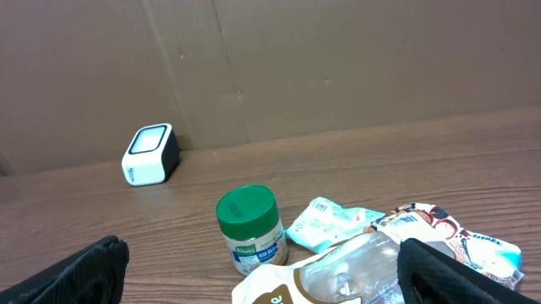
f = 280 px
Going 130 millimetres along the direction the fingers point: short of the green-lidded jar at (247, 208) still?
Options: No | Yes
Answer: Yes
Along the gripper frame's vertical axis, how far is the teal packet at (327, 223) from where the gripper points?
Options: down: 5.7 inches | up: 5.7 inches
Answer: down: 5.7 inches
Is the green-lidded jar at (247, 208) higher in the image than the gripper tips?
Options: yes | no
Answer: yes
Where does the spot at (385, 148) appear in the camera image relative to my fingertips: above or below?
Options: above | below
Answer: above
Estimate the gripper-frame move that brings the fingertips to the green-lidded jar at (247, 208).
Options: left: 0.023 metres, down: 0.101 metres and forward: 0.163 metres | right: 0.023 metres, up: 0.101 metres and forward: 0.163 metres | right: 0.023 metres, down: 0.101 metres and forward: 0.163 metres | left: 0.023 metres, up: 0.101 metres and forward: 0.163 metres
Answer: left: 0.023 metres, down: 0.101 metres and forward: 0.163 metres
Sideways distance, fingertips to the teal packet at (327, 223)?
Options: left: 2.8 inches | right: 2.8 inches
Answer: right: 2.8 inches
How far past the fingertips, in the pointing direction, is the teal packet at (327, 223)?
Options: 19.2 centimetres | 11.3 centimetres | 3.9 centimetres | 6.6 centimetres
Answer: 19.2 centimetres
